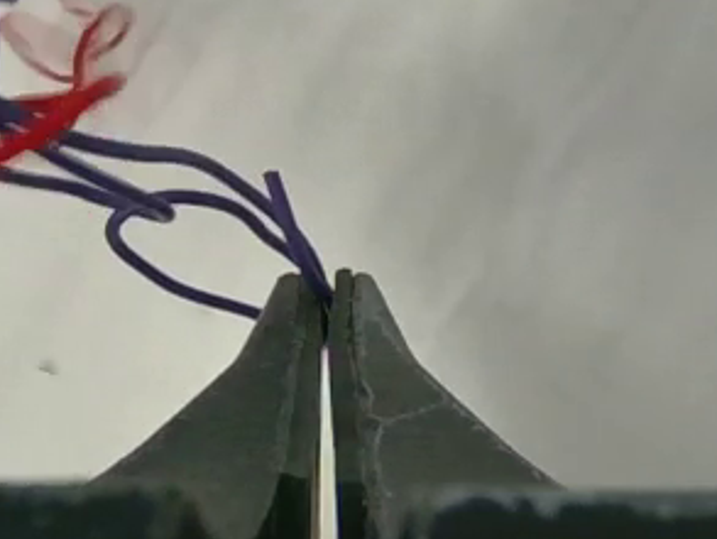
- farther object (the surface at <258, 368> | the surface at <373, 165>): the surface at <373, 165>
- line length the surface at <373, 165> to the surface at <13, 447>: 9 cm
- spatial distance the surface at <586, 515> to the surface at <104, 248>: 18 cm
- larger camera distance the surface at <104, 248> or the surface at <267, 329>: the surface at <104, 248>
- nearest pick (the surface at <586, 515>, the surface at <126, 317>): the surface at <586, 515>
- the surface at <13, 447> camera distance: 21 cm
